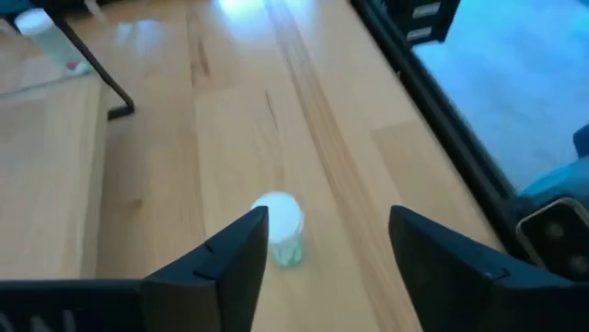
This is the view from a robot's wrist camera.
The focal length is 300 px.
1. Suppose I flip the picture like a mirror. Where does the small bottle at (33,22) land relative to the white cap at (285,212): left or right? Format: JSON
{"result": "right"}
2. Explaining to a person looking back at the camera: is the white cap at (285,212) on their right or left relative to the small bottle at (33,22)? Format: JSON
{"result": "left"}
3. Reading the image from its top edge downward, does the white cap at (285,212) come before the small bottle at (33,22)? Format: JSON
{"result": "no"}
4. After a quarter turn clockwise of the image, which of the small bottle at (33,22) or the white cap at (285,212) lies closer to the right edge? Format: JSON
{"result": "the small bottle"}
